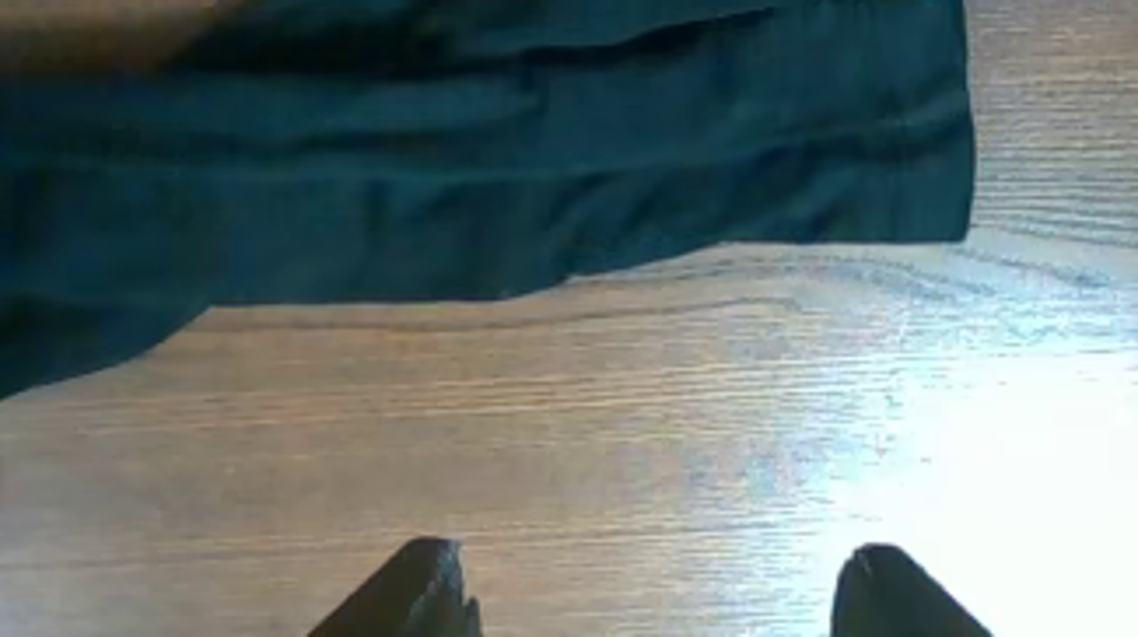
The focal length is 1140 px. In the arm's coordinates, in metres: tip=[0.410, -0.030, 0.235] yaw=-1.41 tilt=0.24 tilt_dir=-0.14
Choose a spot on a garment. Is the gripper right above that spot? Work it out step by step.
Garment: pixel (604, 68)
Where the gripper would land: (596, 147)
Offset right in the image ≈ 0.003 m
Offset up in the image ≈ 0.023 m
Image right, in the arm's axes = (cos(yaw), sin(yaw)) = (cos(-1.41), sin(-1.41)) = (0.160, -0.987)
Image up, in the arm's axes = (-sin(yaw), cos(yaw)) = (0.987, 0.160)
Move = offset right × image right + offset up × image up = 0.003 × (0.160, -0.987) + 0.023 × (0.987, 0.160) = (0.023, 0.001) m
New position = tip + move = (0.410, -0.030) + (0.023, 0.001) = (0.433, -0.029) m
Length of the move = √(0.023² + 0.001²) = 0.023 m
Lined up (within 0.02 m)? 0.023 ≥ 0.02, so no
